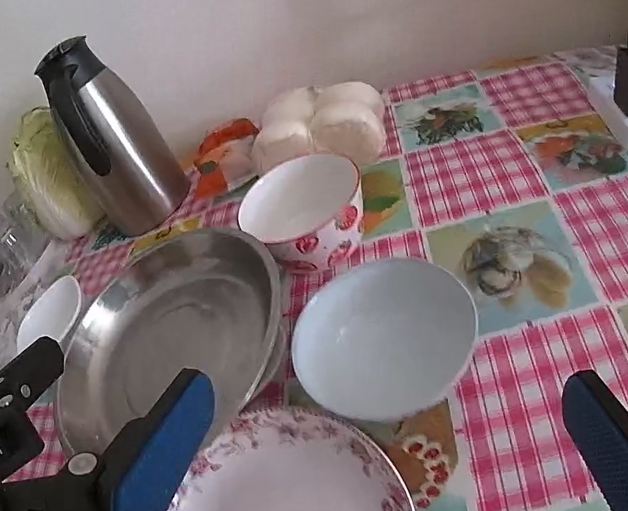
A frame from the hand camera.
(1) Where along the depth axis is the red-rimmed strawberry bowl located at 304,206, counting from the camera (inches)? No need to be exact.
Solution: About 16 inches.
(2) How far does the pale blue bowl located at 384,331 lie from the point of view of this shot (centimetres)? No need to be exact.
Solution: I'd say 28 centimetres.
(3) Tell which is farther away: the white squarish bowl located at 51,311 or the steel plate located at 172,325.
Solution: My answer is the white squarish bowl.
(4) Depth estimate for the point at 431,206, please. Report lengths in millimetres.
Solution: Around 382 millimetres.
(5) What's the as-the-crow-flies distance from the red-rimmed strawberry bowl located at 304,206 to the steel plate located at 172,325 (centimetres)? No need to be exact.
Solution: Roughly 17 centimetres in a straight line.
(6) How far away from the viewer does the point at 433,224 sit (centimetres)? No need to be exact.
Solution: 37 centimetres from the camera.
